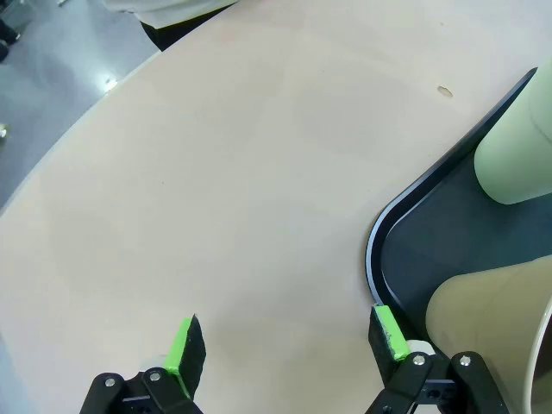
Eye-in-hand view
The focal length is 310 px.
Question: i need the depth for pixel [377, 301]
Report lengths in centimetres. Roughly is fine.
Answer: 22cm.

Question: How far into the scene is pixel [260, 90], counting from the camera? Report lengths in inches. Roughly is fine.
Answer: 11in.

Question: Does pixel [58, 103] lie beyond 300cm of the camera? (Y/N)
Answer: N.

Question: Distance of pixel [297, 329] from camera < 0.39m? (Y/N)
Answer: Y.

